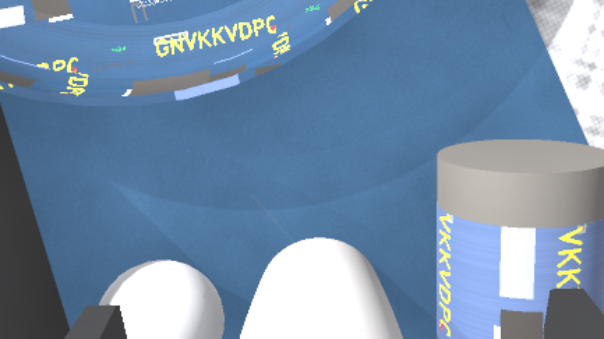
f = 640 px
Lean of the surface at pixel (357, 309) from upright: 1°
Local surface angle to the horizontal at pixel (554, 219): 2°
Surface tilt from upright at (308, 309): 1°
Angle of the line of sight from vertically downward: 13°
